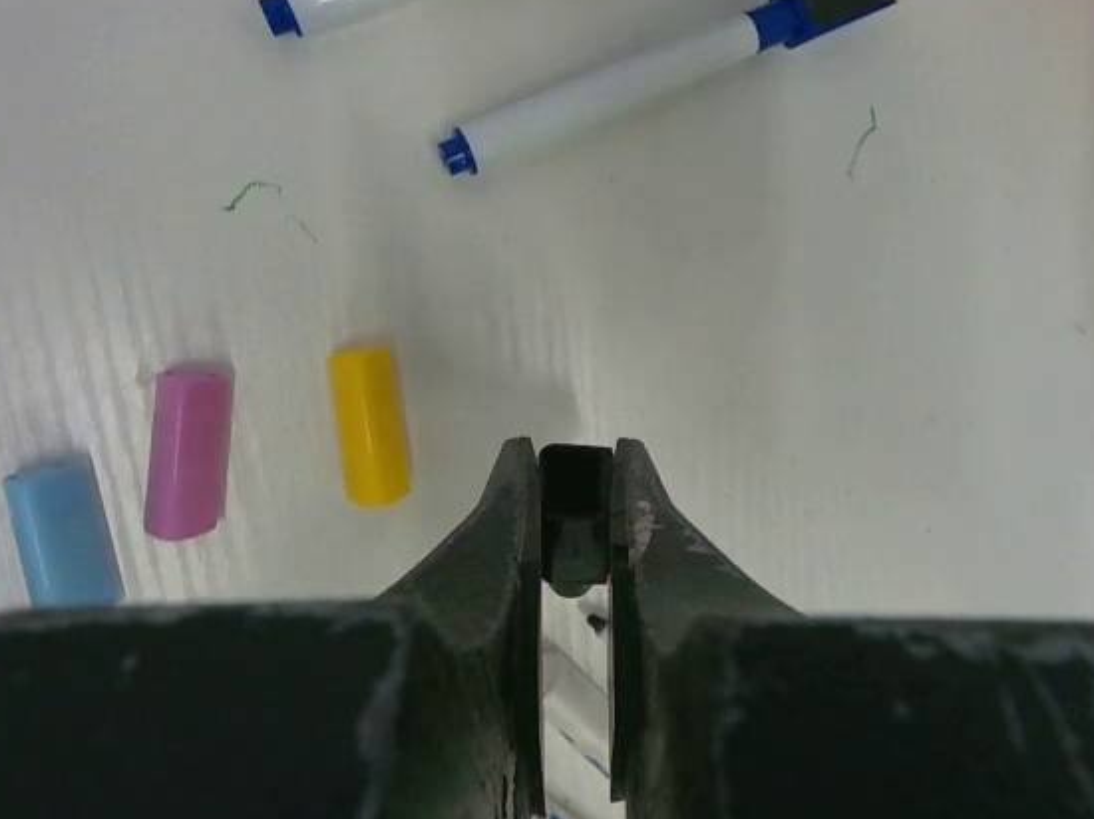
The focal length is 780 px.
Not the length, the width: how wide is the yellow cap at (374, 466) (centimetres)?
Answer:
1.2 cm
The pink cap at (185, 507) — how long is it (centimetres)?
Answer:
3.2 cm
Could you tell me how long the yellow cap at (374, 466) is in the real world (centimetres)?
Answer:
3.1 cm
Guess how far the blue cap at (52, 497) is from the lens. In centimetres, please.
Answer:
13.7 cm
